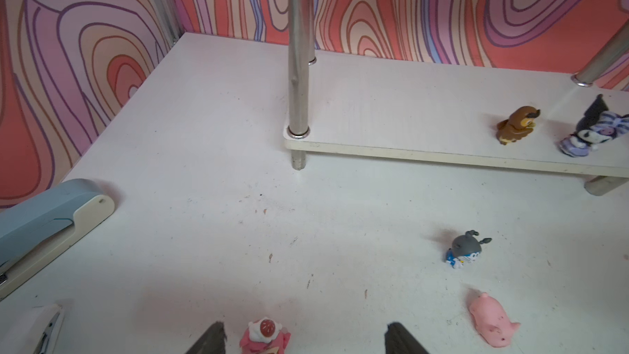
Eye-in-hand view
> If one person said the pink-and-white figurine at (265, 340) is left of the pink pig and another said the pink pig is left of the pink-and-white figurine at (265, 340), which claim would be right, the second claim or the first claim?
the first claim
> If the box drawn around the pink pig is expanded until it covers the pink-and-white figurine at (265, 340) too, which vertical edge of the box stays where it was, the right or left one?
right
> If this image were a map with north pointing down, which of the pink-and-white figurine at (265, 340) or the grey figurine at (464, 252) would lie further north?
the pink-and-white figurine
